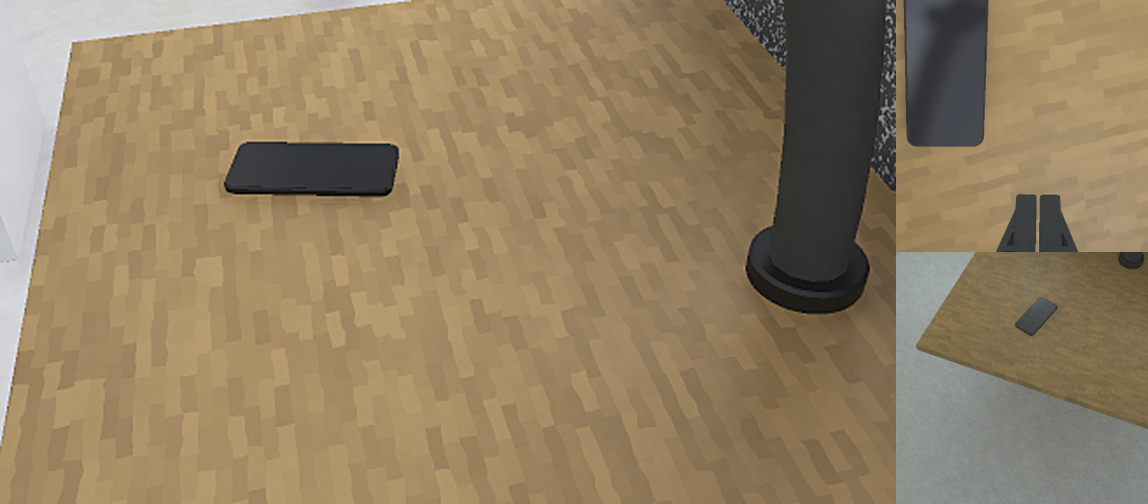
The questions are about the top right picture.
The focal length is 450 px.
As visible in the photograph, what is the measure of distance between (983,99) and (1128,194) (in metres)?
0.200

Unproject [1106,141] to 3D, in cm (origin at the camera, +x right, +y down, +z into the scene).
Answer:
(8.9, 1.7, 47.6)

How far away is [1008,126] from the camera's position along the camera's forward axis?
45.5 cm

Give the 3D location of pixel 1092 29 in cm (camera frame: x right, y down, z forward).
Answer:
(6.9, -9.3, 43.1)

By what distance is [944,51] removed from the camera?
1.351 feet

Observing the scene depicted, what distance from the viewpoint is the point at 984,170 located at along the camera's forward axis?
469mm

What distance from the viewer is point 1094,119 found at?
0.465 meters

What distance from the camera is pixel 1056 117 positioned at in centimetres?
45.8

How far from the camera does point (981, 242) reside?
49.9cm

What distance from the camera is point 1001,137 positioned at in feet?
1.504

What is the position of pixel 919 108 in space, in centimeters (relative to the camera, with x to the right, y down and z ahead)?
(-9.6, -1.7, 42.8)

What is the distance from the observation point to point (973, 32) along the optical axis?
1.343 feet

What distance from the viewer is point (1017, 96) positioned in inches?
17.52
